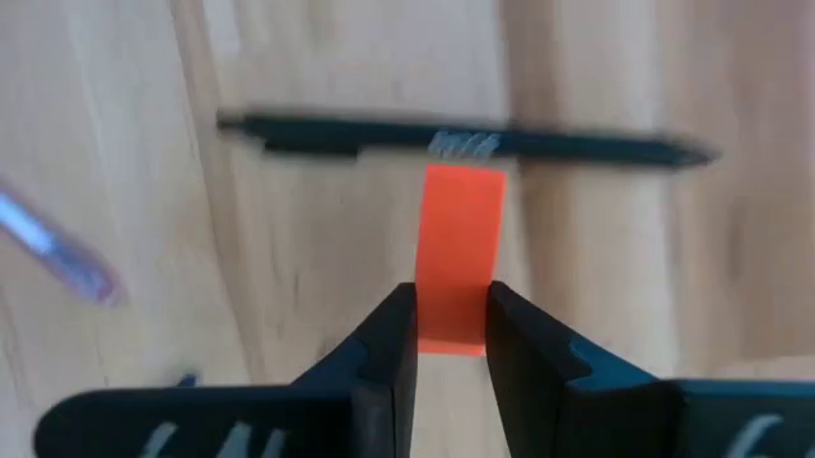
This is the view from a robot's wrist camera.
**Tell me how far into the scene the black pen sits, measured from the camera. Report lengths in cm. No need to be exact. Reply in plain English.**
Somewhere near 12 cm.

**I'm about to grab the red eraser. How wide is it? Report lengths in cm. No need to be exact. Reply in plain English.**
The red eraser: about 2 cm.

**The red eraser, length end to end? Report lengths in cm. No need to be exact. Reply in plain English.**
4 cm end to end.

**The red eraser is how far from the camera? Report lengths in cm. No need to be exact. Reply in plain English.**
Looks like 10 cm.

